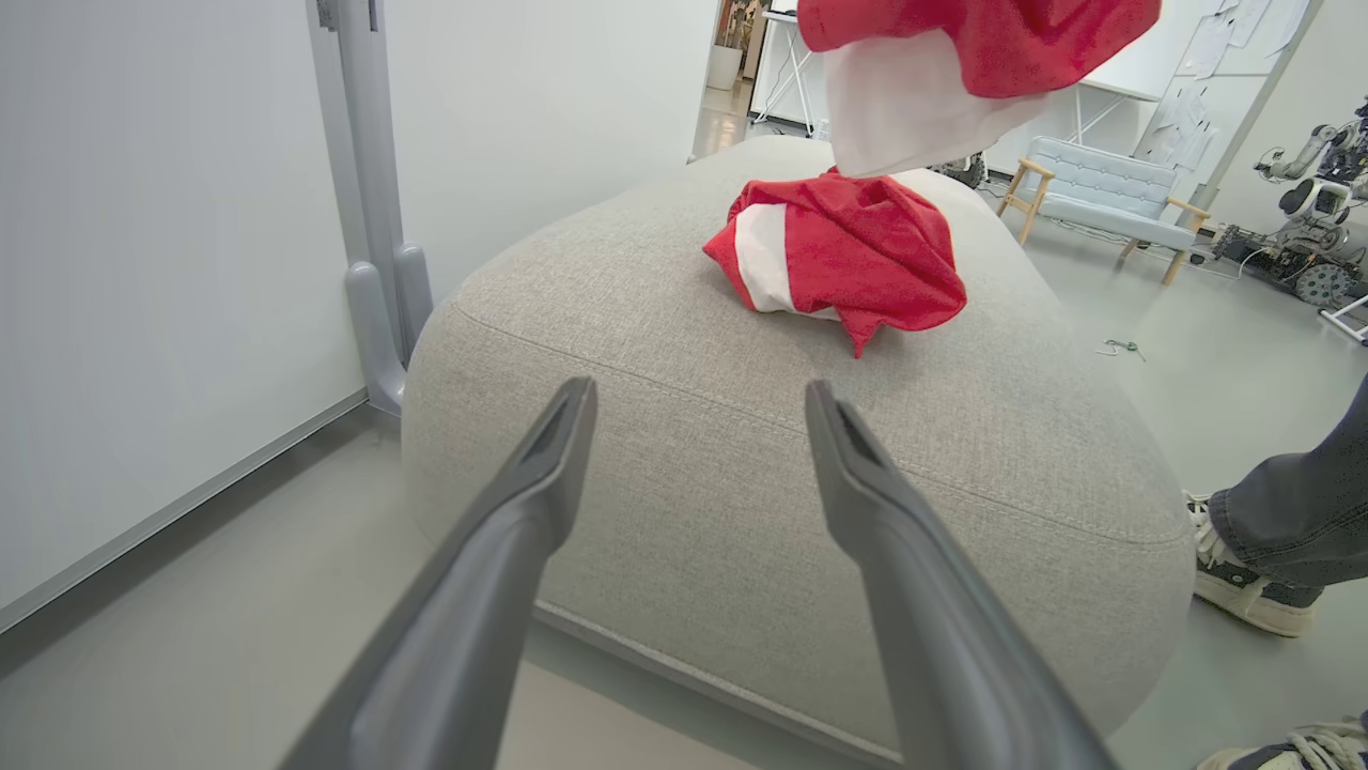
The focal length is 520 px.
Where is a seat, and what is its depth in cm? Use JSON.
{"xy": [694, 481], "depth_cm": 30.9}
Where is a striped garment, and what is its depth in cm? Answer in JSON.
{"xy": [854, 252], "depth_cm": 32.2}
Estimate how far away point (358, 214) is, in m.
0.548
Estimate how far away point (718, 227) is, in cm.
47.0
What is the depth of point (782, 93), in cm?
387.8
